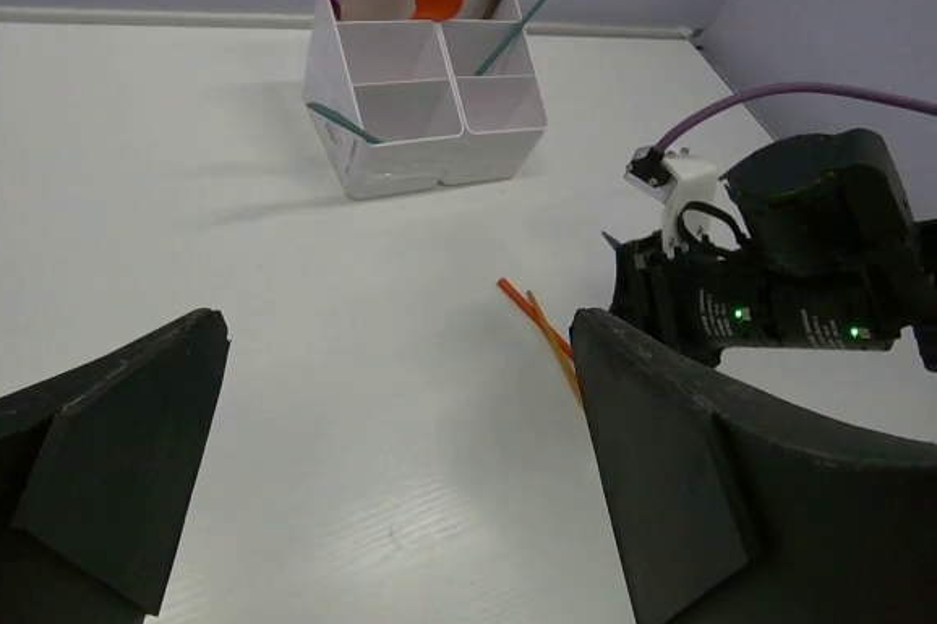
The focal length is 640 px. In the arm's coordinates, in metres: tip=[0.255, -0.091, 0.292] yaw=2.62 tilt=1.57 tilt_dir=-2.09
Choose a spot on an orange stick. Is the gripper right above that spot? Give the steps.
Orange stick: at (509, 290)
Spot straight below the gripper: (273, 576)
Gap right in the image ≈ 0.167 m
Gap up in the image ≈ 0.232 m
Image right, in the arm's axes = (cos(yaw), sin(yaw)) = (cos(2.62), sin(2.62)) = (-0.867, 0.498)
Image up, in the arm's axes = (-sin(yaw), cos(yaw)) = (-0.498, -0.867)
Move = gap right * image right + gap up * image up = 0.167 * (-0.867, 0.498) + 0.232 * (-0.498, -0.867) = (-0.260, -0.118) m
Goal = tip + move = (0.255, -0.091) + (-0.260, -0.118) = (-0.005, -0.209) m
Length of the move = sqrt((-0.260)^2 + (-0.118)^2) = 0.286 m
Lined up (within 0.02 m)? 0.286 >= 0.02, so no
